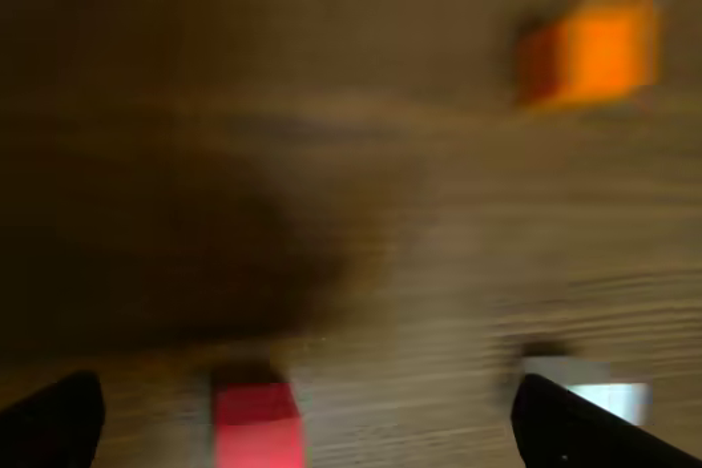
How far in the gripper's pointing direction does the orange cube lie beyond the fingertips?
About 0.088 m

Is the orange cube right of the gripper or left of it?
Right

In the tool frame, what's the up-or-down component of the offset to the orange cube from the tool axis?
0.067 m up

